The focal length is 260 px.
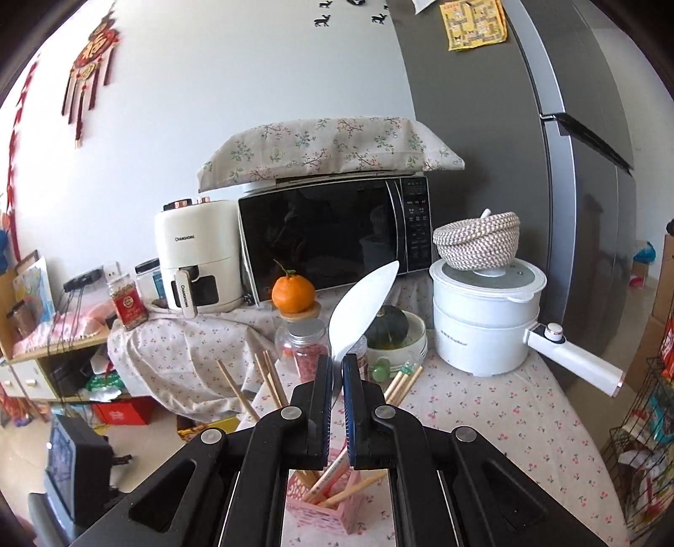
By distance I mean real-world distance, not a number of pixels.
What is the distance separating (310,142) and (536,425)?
66.4 centimetres

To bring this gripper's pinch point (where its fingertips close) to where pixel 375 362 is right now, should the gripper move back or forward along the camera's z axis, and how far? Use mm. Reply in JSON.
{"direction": "forward", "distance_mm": 294}

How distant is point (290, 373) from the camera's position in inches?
20.28

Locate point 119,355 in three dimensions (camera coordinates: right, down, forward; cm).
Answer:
(-61.3, 16.7, 51.7)

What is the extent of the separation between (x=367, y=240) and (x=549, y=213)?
0.434 meters

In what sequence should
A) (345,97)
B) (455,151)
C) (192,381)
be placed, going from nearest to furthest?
1. (192,381)
2. (455,151)
3. (345,97)

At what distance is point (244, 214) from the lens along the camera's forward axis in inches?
19.70

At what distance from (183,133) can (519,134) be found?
1004mm

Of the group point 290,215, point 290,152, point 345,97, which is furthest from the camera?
point 345,97

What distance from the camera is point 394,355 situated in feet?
1.409

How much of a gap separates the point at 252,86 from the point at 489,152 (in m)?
0.785

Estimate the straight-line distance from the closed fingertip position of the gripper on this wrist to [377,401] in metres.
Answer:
0.043

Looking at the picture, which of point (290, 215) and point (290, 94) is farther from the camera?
point (290, 94)

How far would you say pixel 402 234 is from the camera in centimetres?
58.9

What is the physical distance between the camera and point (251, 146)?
43.5 centimetres

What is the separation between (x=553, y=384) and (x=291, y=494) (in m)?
0.475

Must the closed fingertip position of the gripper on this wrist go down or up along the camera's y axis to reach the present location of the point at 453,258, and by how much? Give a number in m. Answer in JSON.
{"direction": "up", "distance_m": 0.103}

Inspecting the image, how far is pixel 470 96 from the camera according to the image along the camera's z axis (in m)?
0.485

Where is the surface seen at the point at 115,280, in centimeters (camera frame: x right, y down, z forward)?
(-63.0, -4.4, 53.0)

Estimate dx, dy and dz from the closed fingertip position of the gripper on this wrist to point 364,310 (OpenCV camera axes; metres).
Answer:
(0.012, -0.029, 0.005)

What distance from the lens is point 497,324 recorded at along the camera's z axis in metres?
0.361

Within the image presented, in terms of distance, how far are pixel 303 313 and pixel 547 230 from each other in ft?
1.838

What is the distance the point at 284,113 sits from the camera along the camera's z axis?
0.707 meters

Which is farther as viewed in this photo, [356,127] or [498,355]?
[356,127]

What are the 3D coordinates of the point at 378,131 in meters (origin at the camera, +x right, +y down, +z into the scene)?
(0.088, -0.361, 0.484)

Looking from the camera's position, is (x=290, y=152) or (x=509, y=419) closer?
(x=509, y=419)

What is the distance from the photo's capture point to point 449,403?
38.3 cm
